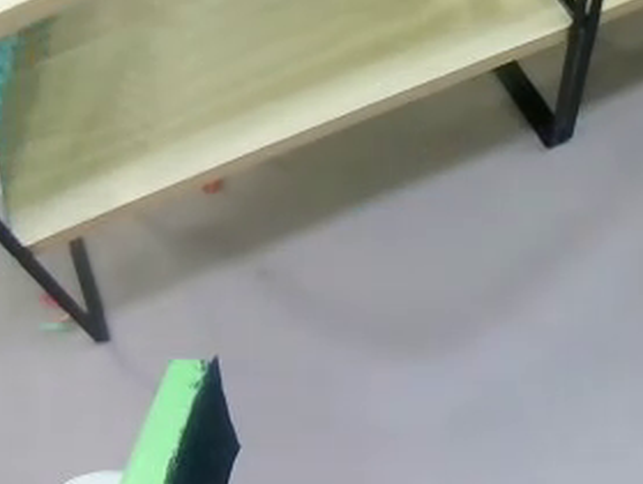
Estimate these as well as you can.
depth from camera for pixel <545, 450>
In mm, please. Answer: 581
Please give distance of pixel <125, 38> from pixel <487, 148>. In mm, please. Answer: 310
How far back from the lens is pixel <321, 445> (mm)? Answer: 605
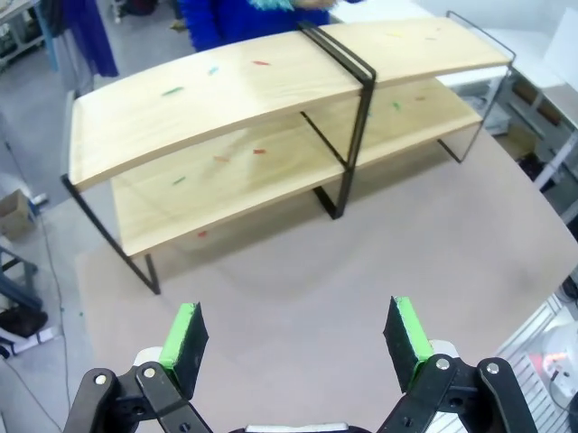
depth from camera for pixel <83, 81>
In mm, please. Answer: 1909
Please give distance of pixel <333, 217> from pixel <77, 323>. In mm, please. Answer: 1424
How far back from the lens is pixel <30, 338> (mm)? Answer: 1273
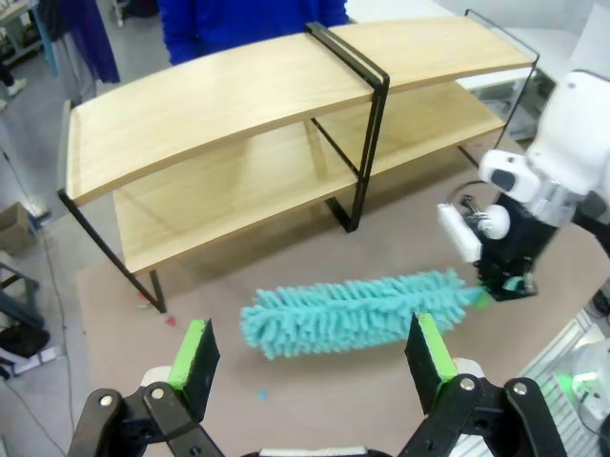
depth from camera for pixel <533, 60>
In mm, please. Answer: 514
Please give distance of pixel <213, 191> from pixel <198, 257>. In mm, please. Answer: 175
How far back from the lens is pixel <437, 76> (mm)? Answer: 449
